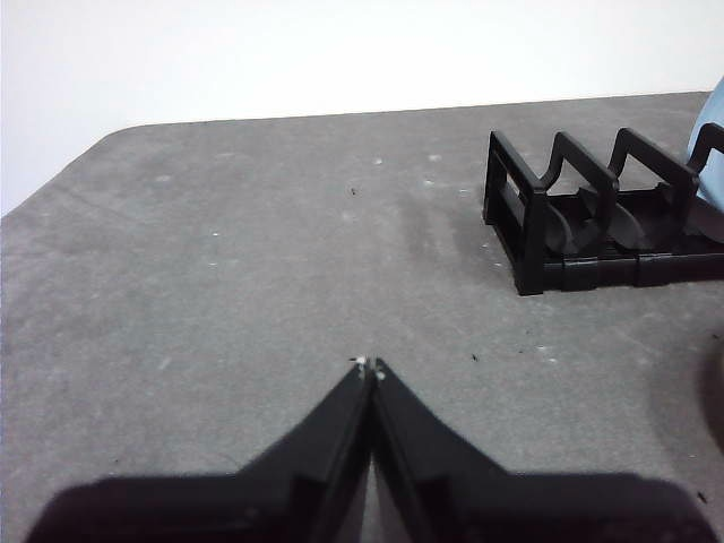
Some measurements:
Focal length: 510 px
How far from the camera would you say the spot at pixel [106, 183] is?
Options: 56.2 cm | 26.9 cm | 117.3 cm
56.2 cm
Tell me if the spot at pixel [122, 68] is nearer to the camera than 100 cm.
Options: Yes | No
Yes
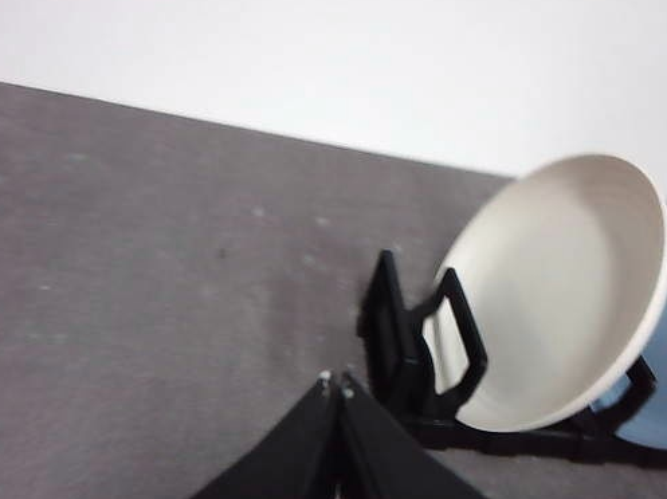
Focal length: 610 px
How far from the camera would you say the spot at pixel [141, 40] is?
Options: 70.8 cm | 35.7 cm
70.8 cm
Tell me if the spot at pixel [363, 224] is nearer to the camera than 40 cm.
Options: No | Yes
No
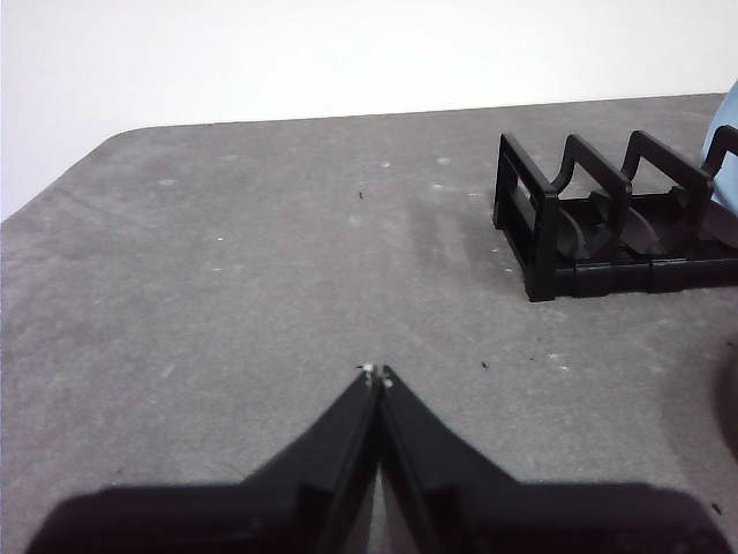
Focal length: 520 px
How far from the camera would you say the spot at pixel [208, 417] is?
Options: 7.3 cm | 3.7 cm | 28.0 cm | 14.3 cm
28.0 cm
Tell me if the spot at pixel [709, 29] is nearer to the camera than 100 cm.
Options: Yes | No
Yes
